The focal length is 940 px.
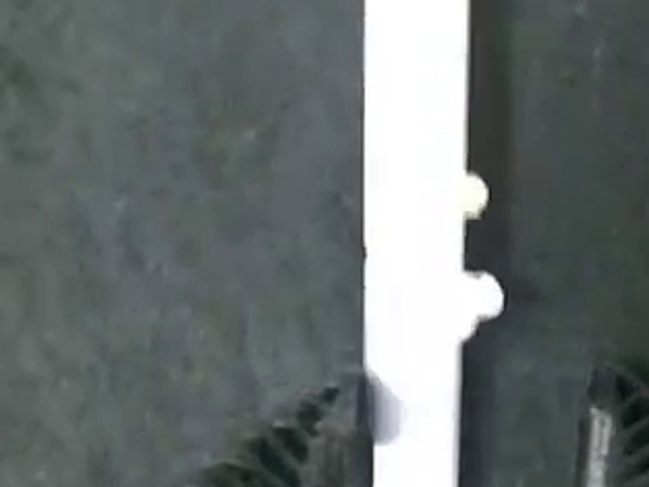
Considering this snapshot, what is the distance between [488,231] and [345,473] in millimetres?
37

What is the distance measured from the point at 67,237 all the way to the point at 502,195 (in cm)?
6.0

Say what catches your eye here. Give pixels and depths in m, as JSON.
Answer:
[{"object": "white stick", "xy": [417, 100], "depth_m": 0.115}]

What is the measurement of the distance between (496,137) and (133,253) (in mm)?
52

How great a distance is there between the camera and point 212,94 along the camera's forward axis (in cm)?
12.6

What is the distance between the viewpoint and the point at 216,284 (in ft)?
0.435

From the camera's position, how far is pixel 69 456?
14.3cm

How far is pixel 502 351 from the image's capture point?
12.6cm

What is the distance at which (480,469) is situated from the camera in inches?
5.16

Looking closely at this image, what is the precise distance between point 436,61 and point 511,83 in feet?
0.036

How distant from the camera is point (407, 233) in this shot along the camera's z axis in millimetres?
118

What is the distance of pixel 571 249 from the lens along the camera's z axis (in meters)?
0.121

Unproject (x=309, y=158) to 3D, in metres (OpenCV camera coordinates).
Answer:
(-0.002, -0.011, 0.126)

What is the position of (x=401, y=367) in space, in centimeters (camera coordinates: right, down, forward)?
(1.0, 1.6, 12.0)

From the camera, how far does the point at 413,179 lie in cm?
11.6
